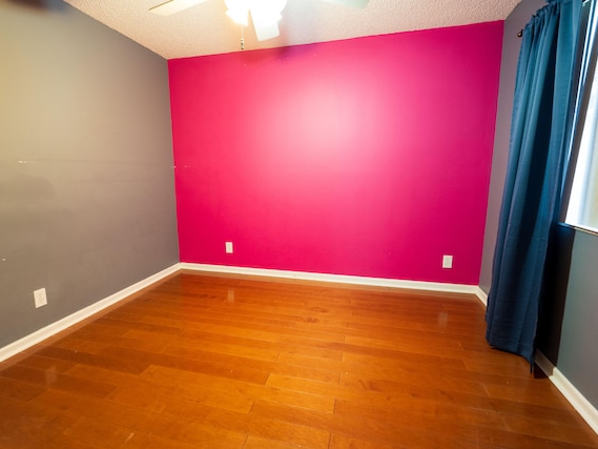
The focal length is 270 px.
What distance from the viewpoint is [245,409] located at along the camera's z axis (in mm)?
1287

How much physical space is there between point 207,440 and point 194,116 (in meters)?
2.81

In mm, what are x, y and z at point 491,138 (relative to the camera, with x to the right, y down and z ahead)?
(1625, -731, 2395)

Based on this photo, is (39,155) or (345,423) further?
(39,155)

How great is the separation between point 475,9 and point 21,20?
3046mm

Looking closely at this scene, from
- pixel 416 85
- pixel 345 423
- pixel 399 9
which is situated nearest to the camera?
pixel 345 423

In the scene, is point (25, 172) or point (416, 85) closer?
point (25, 172)

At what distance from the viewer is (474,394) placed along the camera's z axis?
4.62 ft

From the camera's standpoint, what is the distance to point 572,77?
1389 millimetres

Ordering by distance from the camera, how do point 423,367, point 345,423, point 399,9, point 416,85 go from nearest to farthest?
point 345,423 < point 423,367 < point 399,9 < point 416,85

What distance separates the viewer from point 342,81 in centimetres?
253

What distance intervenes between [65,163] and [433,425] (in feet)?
8.89

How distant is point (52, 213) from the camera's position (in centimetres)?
183

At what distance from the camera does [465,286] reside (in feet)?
8.60

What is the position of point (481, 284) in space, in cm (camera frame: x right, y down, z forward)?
(163, 54, 252)

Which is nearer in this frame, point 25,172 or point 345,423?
point 345,423

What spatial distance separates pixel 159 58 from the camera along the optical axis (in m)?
2.73

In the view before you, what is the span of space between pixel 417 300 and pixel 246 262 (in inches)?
69.1

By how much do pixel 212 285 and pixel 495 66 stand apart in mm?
3155

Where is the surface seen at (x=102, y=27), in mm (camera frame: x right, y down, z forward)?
(-1570, -1567, 2121)

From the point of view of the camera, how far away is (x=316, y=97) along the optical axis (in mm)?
2593

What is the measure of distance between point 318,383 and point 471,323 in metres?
1.34

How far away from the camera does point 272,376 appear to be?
1.50 meters
